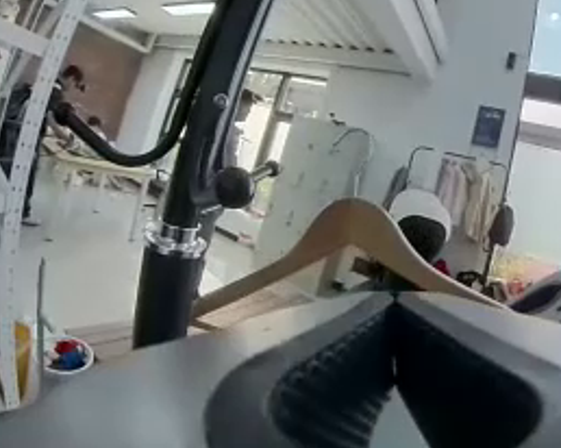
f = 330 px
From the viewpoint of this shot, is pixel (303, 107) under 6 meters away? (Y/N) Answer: Y.
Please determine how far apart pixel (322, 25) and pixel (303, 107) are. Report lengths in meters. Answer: 1.278 meters.
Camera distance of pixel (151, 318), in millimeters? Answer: 300 millimeters.
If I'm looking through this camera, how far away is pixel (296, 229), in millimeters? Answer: 3634 millimeters.
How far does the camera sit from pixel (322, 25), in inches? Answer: 127.6 inches.
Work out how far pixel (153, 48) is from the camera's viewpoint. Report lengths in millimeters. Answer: 5447 millimeters.
